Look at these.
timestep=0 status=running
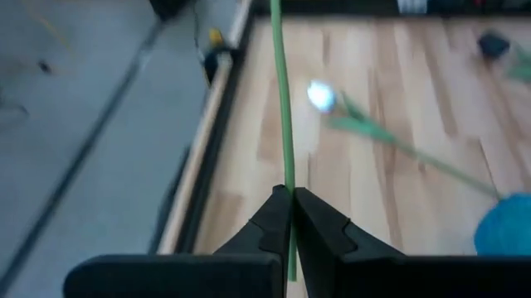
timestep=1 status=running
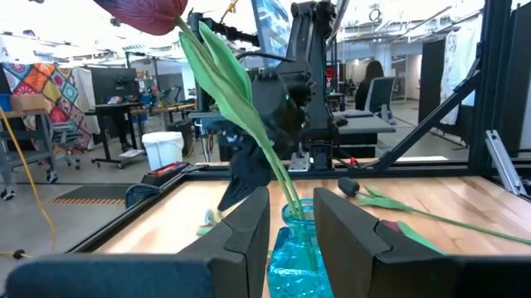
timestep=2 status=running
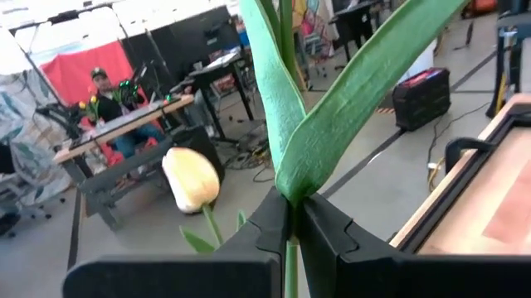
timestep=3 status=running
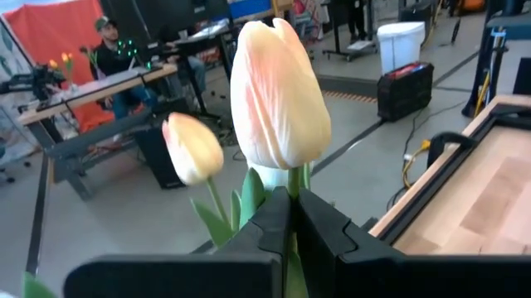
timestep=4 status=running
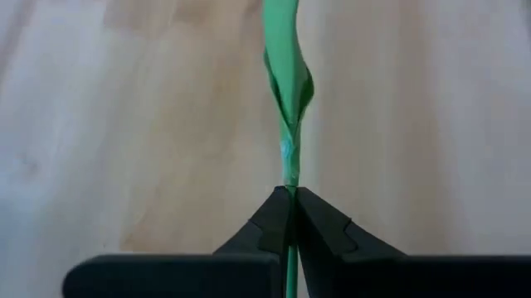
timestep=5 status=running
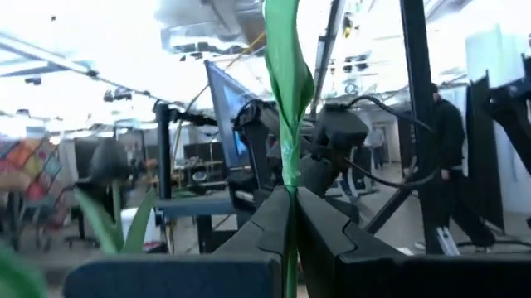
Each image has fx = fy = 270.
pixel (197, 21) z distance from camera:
11 feet.
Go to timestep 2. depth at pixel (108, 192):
8 feet.
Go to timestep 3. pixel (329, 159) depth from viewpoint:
7 feet.
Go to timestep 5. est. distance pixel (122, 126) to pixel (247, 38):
8 feet.
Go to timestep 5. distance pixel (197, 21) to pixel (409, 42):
11 feet.
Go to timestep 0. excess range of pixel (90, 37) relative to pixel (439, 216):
6 feet.
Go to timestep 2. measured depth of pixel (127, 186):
9 feet.
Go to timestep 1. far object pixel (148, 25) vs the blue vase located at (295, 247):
The blue vase located at (295, 247).
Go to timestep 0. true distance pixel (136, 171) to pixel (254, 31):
4 feet.
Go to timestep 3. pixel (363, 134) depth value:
7 feet.
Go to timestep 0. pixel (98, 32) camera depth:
7 feet.
